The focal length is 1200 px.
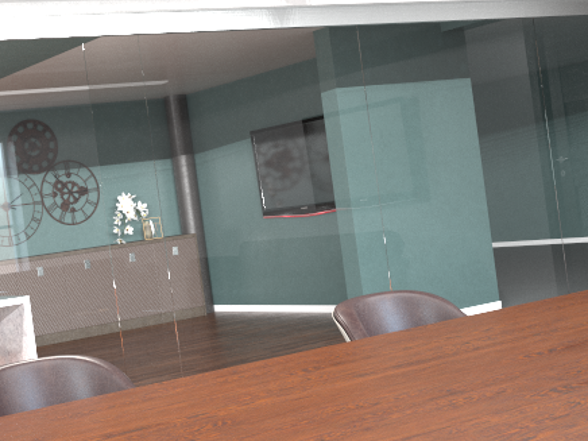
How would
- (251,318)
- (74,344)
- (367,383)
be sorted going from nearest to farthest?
1. (367,383)
2. (74,344)
3. (251,318)

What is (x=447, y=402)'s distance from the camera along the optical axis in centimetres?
200

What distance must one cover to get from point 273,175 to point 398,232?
81 cm

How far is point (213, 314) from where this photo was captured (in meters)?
5.45

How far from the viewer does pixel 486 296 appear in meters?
6.48

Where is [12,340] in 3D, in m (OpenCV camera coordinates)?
(-1.16, 0.50, 4.86)

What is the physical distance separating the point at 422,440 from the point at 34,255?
3.45 meters

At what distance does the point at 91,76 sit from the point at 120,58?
0.17 metres

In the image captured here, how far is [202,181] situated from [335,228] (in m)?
0.79

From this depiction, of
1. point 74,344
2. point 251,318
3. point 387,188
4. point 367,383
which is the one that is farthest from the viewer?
point 387,188

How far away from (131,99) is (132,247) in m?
0.66

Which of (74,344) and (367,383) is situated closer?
(367,383)

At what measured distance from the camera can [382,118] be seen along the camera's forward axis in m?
6.13

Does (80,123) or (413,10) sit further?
(413,10)

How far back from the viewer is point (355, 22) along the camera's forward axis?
603cm

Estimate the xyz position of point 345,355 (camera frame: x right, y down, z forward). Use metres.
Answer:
(0.11, 0.30, 2.69)

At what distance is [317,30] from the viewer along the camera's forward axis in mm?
5914

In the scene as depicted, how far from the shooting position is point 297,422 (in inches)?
77.5

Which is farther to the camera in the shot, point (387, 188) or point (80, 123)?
point (387, 188)

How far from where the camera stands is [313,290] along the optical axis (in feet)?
19.0

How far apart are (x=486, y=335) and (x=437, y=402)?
0.77 metres

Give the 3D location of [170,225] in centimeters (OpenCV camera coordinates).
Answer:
(-55, 2, 535)

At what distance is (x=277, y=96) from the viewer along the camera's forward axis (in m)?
5.74
